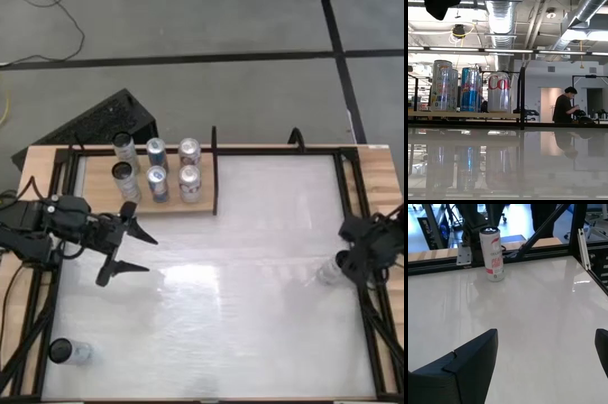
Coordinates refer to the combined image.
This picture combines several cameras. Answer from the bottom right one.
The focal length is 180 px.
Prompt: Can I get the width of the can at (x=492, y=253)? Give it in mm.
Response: Approximately 57 millimeters

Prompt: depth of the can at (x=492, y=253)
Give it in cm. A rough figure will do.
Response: Approximately 54 centimeters

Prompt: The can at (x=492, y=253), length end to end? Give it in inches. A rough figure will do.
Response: Approximately 7 inches

